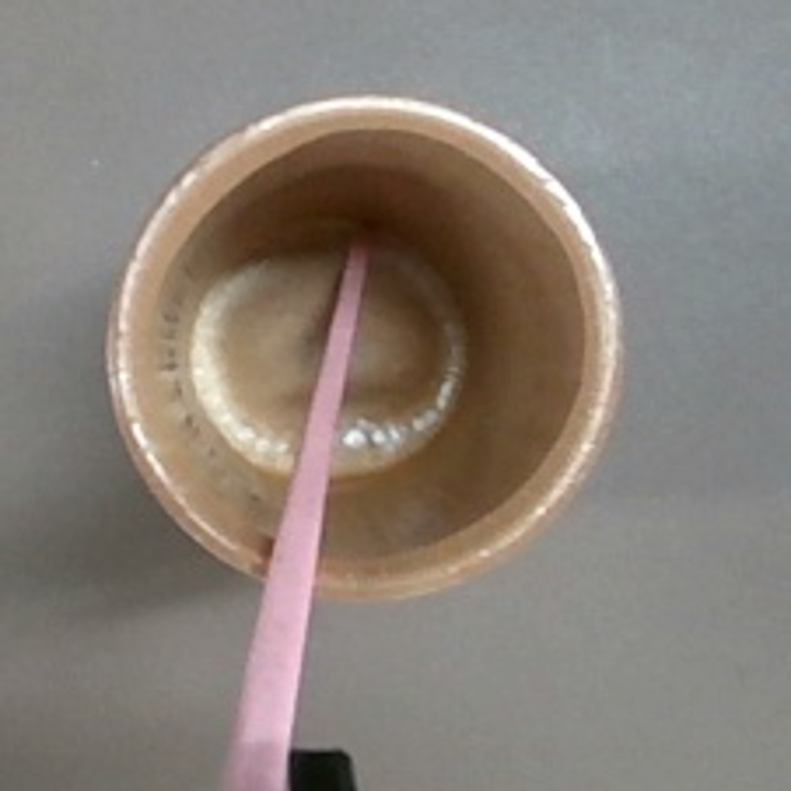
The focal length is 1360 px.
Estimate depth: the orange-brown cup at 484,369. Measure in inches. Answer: Approximately 11.5 in.
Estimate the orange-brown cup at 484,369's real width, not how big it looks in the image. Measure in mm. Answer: Approximately 79 mm.
